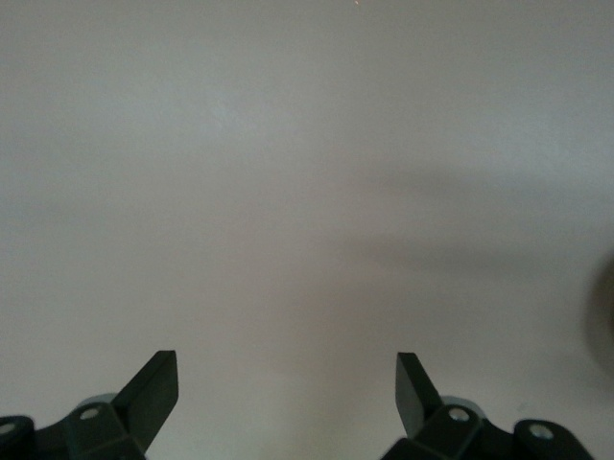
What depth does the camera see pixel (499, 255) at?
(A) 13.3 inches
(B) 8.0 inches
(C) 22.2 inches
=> C
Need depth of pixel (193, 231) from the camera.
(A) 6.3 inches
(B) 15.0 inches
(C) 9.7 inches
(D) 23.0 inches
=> D
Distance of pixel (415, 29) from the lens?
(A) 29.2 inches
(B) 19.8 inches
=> B
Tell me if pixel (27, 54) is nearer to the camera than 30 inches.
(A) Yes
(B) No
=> A
